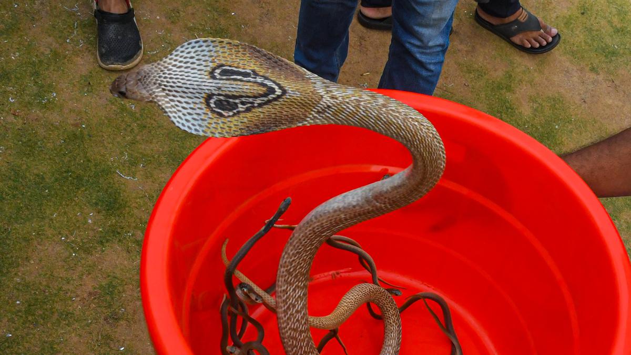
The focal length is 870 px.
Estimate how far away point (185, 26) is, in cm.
237.7
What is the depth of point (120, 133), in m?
2.160
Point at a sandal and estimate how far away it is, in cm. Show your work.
Location: (518, 30)
Edges: (475, 19), (558, 43)
Span in pixels = sqrt((558 - 475)**2 + (43 - 19)**2) = 86 px
True span ~ 25.0 cm
Depth = focal length * true span / span in pixels = 870 * 25.0 / 86 = 252.9 cm
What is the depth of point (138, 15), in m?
2.385
